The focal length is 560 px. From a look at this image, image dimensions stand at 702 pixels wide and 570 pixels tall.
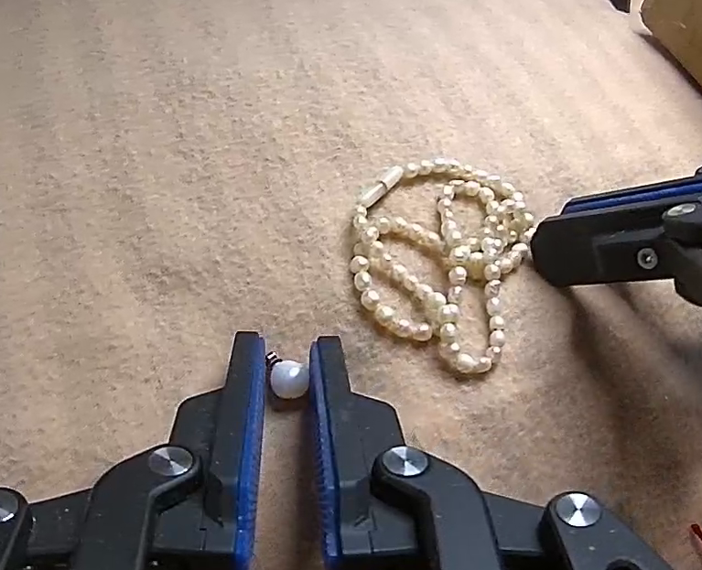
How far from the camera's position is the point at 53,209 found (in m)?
0.134

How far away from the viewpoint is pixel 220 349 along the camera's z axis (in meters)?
0.126

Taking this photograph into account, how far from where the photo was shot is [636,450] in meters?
0.130

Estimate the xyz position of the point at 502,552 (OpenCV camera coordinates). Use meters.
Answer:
(0.022, 0.039, 0.073)

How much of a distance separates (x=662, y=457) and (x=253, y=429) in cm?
10.9

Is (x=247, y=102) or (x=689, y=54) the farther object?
(x=689, y=54)

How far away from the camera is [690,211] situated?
10.2 cm

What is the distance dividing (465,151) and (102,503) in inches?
5.42

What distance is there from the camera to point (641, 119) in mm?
189

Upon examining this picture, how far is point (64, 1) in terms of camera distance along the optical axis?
0.172 meters

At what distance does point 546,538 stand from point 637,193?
9.6 centimetres

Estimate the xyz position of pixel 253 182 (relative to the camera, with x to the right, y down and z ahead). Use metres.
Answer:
(-0.026, -0.027, 0.148)

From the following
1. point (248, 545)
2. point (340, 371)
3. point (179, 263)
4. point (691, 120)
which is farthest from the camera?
point (691, 120)

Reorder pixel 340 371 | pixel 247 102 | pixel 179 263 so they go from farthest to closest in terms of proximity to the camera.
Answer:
pixel 247 102 → pixel 179 263 → pixel 340 371

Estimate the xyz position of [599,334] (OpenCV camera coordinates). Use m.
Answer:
(0.068, 0.015, 0.144)

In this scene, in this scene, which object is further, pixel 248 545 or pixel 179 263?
pixel 179 263

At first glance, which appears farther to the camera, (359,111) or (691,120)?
(691,120)

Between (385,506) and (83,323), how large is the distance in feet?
0.274

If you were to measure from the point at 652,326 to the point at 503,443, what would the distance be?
2.38 inches

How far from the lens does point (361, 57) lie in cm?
17.8

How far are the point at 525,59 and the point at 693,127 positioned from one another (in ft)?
0.255

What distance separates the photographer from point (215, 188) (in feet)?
0.476

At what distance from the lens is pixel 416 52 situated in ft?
0.602
